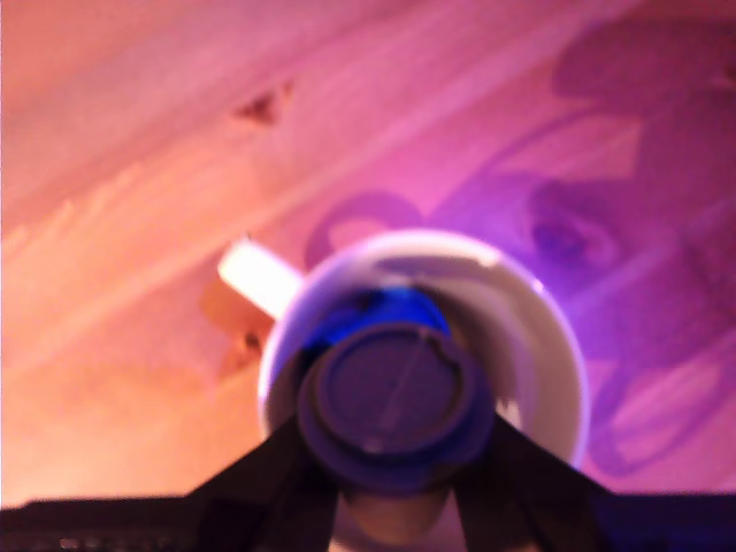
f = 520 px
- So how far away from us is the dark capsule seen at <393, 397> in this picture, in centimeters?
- 8.4cm
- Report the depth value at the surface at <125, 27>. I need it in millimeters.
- 225mm
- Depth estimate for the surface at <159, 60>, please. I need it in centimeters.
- 22.3cm
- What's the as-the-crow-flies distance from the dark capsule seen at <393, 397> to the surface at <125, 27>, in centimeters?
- 22.0cm
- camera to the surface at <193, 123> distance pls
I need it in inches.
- 8.6in
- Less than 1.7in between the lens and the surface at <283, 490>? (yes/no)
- no
